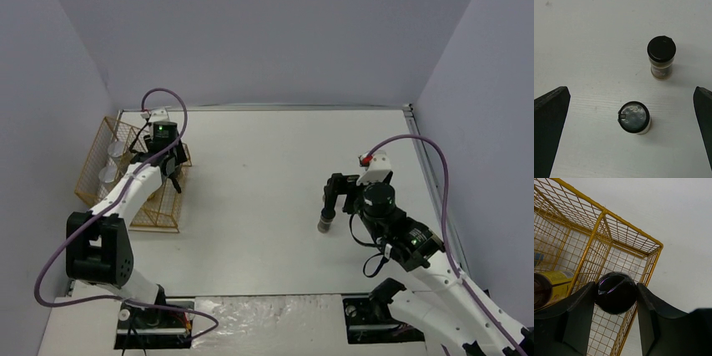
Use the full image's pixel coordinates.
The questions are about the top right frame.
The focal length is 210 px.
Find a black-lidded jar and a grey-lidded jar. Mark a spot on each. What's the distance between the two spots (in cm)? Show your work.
Black-lidded jar: at (661, 56), depth ≈ 29.1 cm
Grey-lidded jar: at (635, 117), depth ≈ 26.6 cm
Difference across the image ≈ 8.7 cm
Depth difference = 29.1 − 26.6 = 2.5 cm
Distance = √(difference across the image² + depth difference²) = √(8.7² + 2.5²) = 9.1 cm
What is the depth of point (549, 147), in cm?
11.6
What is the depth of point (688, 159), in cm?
33.3
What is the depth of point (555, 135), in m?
0.126
